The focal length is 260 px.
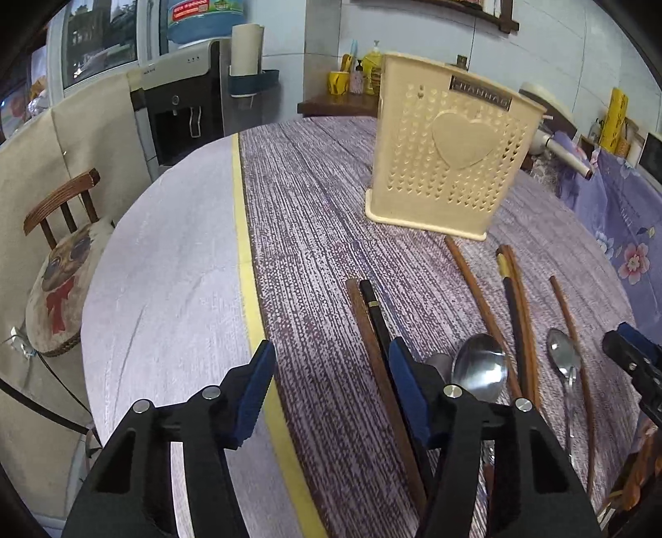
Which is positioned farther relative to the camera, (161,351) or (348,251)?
(348,251)

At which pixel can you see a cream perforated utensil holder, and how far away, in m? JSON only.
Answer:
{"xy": [447, 166], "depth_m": 0.181}

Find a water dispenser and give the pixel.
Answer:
[182, 112]

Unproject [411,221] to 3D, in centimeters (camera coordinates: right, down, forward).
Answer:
(7.6, -5.4, 23.1)

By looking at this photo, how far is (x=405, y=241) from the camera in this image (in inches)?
8.60

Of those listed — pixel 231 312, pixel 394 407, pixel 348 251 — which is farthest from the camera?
pixel 348 251

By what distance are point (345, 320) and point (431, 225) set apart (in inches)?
5.36

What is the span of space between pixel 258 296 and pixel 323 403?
84 mm

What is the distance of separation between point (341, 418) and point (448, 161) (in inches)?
7.87

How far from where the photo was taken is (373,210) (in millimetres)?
232

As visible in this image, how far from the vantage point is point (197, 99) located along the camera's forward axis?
51.0cm

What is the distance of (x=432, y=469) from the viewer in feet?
0.326

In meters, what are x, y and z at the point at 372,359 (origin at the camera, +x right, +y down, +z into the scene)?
(0.024, 0.048, 0.143)

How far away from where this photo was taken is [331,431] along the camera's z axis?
11.5cm

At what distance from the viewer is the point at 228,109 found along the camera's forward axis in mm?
581

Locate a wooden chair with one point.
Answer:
(62, 265)

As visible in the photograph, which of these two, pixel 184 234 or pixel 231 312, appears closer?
pixel 231 312

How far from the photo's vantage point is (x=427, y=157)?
179 millimetres

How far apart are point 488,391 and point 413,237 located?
149 mm

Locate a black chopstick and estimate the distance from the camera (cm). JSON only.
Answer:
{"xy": [378, 323], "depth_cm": 15.7}

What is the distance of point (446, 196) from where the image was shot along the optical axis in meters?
0.203
